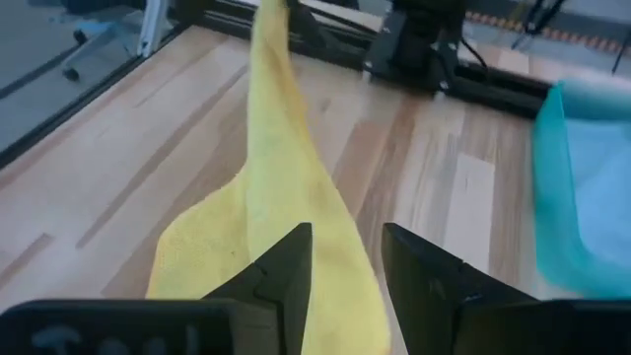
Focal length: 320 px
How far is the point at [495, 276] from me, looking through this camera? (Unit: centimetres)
The depth is 29.6 cm.

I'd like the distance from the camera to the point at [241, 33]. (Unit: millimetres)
Somewhere near 508 mm.

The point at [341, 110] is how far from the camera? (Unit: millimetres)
Roughly 421 mm.

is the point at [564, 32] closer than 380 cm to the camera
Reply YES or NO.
YES

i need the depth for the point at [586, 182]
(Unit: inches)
Looks like 14.0 in.

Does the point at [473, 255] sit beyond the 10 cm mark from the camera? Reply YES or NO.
YES

